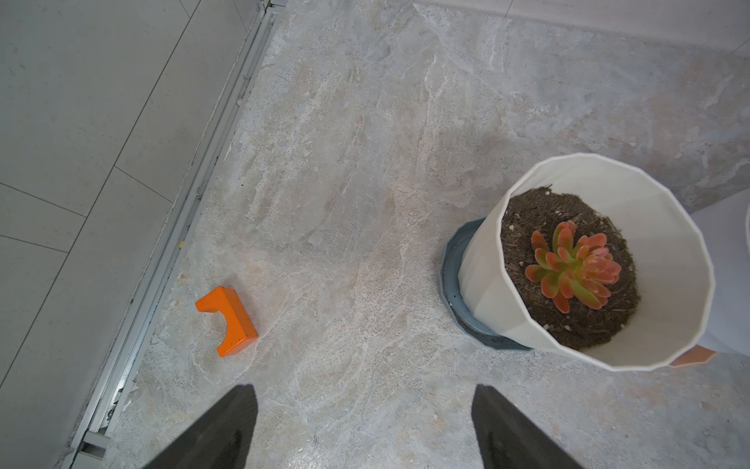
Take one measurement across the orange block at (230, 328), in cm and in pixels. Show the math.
Physical span ≈ 6.4 cm
Edge pixels: (211, 291), (241, 350)
Span in pixels = √((241 - 211)² + (350 - 291)²) = 66 px
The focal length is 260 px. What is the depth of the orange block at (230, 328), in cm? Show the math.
Depth = focal length · physical span / span in pixels = 260 · 6.4 / 66 = 25.2 cm
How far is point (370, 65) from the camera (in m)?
0.376
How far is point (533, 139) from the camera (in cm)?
34.1
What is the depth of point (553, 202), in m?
0.226
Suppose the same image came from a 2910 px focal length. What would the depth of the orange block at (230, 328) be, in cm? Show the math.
Depth = focal length · physical span / span in pixels = 2910 · 6.4 / 66 = 282.2 cm
